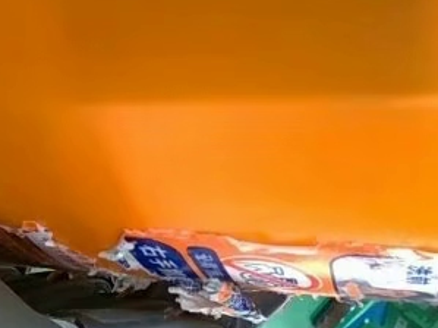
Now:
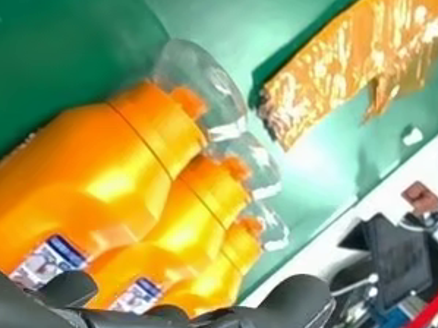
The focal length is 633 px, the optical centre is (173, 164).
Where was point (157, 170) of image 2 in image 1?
out of view
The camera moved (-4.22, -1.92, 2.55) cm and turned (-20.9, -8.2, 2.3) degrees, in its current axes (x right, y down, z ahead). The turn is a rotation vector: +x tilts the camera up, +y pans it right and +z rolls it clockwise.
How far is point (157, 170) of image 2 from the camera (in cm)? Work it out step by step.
Match in image 1: out of view, so can't triangulate
Estimated depth ~ 32.3 cm
